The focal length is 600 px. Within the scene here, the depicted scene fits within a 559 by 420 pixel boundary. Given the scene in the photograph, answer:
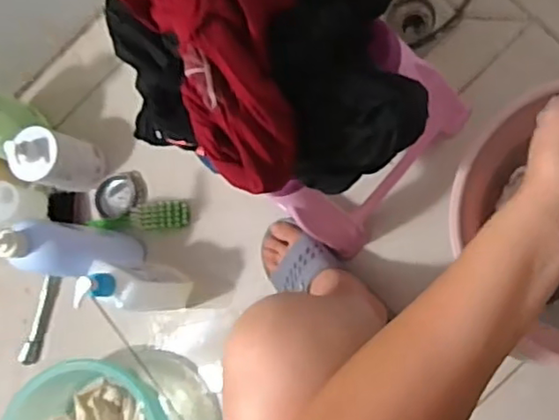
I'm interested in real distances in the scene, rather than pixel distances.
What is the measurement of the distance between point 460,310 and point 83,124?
102.1 centimetres

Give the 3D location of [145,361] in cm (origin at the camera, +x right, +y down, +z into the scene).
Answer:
(-20.3, 24.5, 104.7)

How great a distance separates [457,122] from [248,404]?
0.587m

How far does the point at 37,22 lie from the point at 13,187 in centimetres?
27.9

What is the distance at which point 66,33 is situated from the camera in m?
1.169

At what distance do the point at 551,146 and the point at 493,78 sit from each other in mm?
580

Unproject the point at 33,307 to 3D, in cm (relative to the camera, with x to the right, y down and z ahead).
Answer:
(-40.4, 17.0, 116.9)

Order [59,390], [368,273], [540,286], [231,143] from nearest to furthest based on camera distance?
[540,286], [231,143], [368,273], [59,390]

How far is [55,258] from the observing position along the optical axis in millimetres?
919

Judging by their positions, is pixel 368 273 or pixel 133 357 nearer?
pixel 368 273

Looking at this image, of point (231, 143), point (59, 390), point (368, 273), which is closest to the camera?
point (231, 143)

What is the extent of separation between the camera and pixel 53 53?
117.3cm

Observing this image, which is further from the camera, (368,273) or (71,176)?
(71,176)

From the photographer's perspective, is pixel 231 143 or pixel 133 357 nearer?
pixel 231 143

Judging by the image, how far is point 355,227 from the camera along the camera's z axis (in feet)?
2.970

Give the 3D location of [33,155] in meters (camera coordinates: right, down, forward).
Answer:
(-0.354, -0.081, 1.026)

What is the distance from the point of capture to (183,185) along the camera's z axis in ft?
3.660

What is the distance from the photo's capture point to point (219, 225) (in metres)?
1.031

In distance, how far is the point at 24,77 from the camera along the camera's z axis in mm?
1161

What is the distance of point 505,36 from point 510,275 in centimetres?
65.1

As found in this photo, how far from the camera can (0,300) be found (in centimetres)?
117.8

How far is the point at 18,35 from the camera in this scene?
3.694 feet

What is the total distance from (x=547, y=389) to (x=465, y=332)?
57.2 cm
